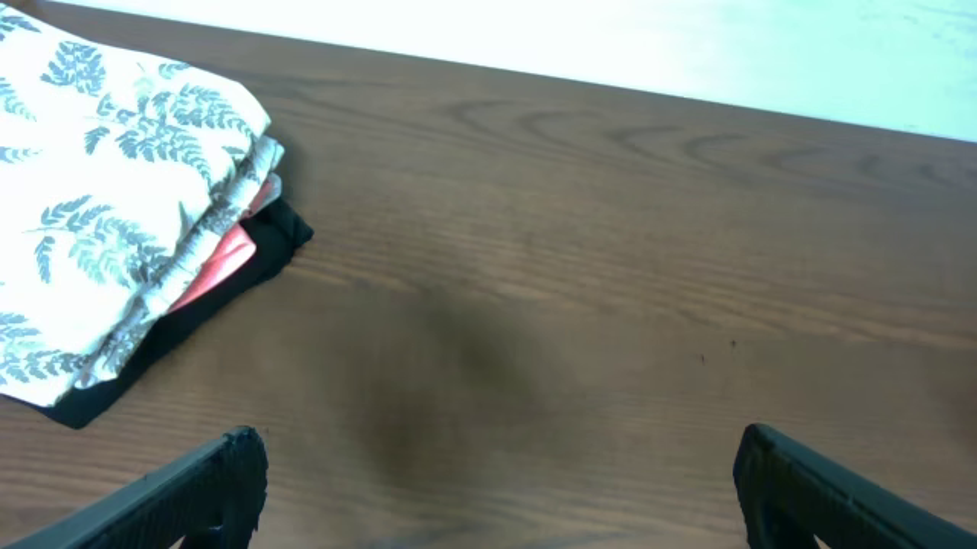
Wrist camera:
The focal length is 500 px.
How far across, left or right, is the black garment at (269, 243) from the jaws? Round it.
I'd say 7 inches left.
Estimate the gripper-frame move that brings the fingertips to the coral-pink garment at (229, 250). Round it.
Go 7 inches left, 3 inches down and 10 inches forward.
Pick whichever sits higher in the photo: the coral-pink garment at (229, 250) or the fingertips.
In the photo, the coral-pink garment at (229, 250) appears higher than the fingertips.
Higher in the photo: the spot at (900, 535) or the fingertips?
The fingertips are higher in the photo.
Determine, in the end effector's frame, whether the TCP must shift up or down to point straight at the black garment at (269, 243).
To aim directly at the black garment at (269, 243), the end effector must shift, in its own frame, down.
